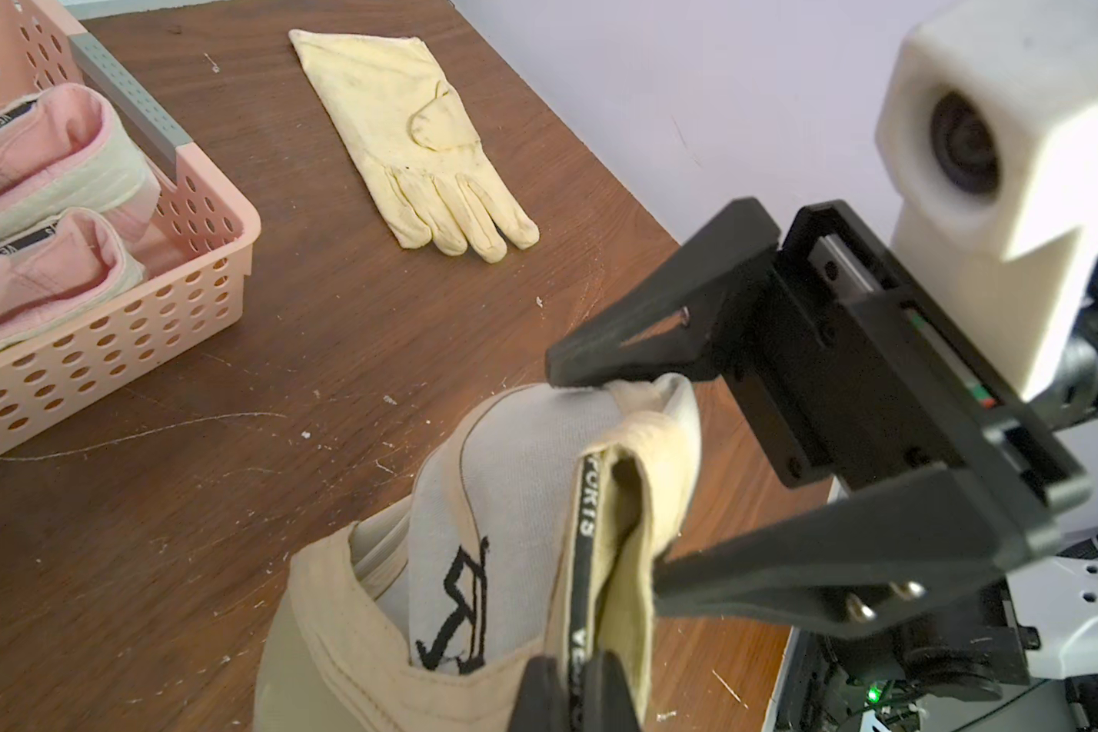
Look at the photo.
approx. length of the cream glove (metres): 0.24
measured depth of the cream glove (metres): 0.48
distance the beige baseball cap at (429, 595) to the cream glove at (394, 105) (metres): 0.45
